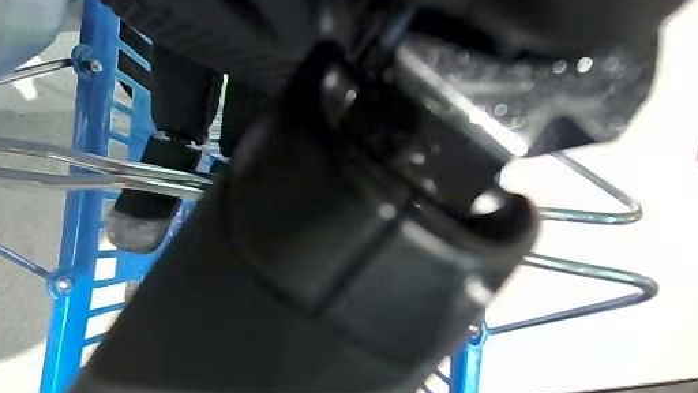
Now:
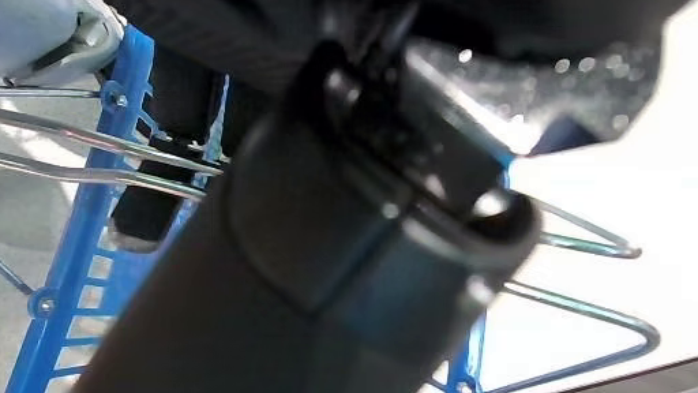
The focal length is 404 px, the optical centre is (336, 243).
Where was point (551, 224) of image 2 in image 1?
hidden
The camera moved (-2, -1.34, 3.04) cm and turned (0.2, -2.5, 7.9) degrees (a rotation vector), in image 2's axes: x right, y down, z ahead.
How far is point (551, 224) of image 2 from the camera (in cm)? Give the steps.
In image 1: hidden, so can't triangulate
Depth ≈ 64.4 cm
